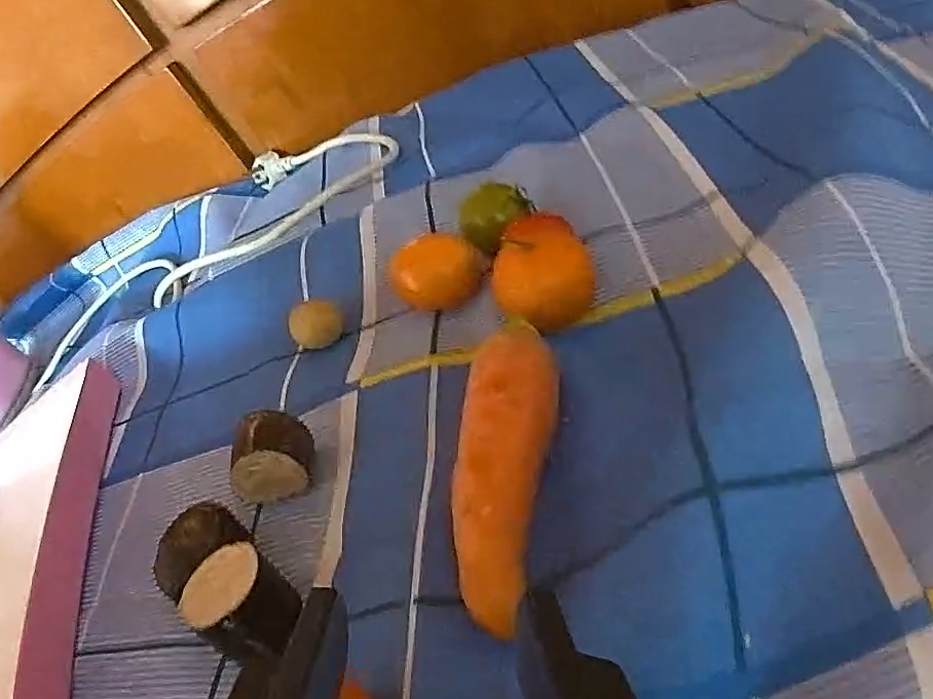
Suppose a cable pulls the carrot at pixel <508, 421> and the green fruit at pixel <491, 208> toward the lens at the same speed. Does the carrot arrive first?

yes

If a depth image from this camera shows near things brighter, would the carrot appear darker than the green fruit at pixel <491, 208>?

no

